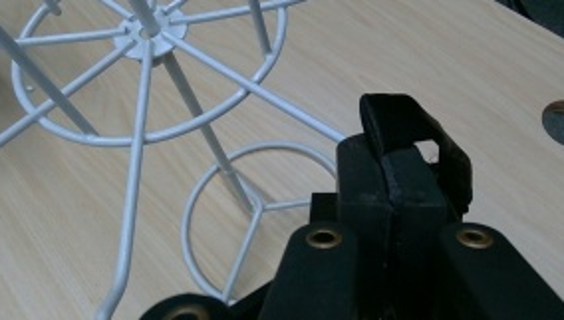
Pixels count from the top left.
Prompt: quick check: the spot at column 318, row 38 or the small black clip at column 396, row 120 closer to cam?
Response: small black clip at column 396, row 120

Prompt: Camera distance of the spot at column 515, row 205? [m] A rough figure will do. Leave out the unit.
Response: 0.32

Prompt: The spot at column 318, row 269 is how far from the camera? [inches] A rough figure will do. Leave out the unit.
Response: 3

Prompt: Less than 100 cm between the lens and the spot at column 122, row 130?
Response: Yes

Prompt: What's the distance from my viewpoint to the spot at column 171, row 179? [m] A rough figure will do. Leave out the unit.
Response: 0.38

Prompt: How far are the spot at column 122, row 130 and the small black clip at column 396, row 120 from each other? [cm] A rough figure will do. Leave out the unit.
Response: 35

